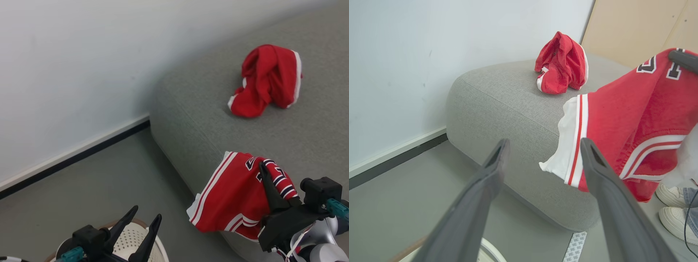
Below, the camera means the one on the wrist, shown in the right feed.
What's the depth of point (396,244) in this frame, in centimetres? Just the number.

44.3

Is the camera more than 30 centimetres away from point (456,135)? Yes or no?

Yes

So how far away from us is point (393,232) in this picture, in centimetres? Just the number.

46.2

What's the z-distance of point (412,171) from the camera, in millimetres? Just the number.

621

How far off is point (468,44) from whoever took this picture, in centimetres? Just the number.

65.2

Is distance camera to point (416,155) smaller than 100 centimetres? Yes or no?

Yes

